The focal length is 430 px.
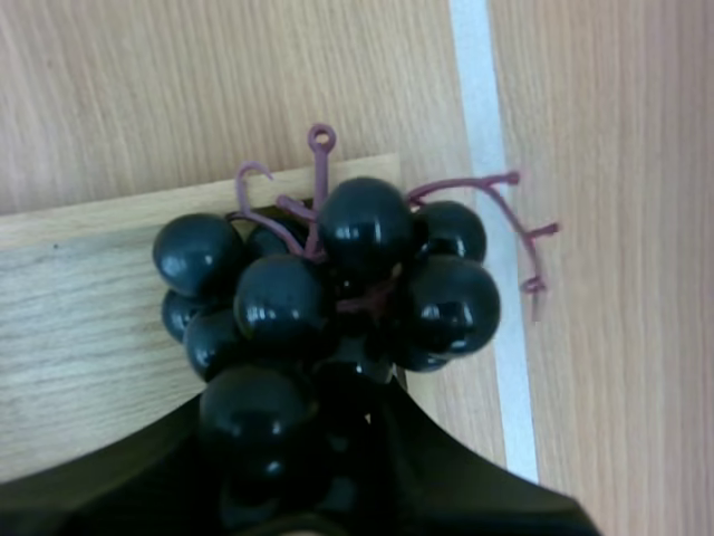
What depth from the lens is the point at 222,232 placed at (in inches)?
3.78

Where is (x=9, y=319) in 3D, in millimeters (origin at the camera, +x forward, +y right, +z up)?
(121, -99, -13)

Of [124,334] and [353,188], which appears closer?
[353,188]

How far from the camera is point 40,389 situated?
0.414 ft

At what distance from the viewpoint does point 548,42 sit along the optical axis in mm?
135

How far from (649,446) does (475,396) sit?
3.13 inches

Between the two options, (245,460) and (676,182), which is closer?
(245,460)

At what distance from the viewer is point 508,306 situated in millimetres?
151

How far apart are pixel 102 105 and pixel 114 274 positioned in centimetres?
4.7

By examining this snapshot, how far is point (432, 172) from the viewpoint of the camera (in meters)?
0.137

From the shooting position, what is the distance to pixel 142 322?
4.98 inches

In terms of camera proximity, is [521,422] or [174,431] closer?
[174,431]

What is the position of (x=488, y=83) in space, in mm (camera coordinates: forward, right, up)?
(135, 40, 59)

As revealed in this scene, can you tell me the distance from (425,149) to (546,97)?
0.043 metres

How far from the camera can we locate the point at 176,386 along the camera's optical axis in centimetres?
13.2

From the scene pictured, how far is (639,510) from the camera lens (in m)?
0.176

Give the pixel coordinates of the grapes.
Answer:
(335, 279)

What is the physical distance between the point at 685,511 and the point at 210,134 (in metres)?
0.235
